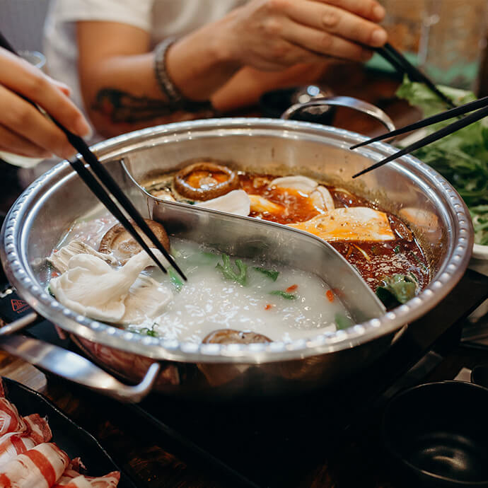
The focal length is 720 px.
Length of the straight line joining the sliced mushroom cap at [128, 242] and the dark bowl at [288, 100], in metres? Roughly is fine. Roughly 0.35 metres.
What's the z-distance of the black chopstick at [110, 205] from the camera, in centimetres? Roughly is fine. Maybe 45 centimetres.
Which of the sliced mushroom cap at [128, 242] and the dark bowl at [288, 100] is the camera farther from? I think the dark bowl.
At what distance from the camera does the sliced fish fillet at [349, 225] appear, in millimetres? Somewhere near 544 millimetres.
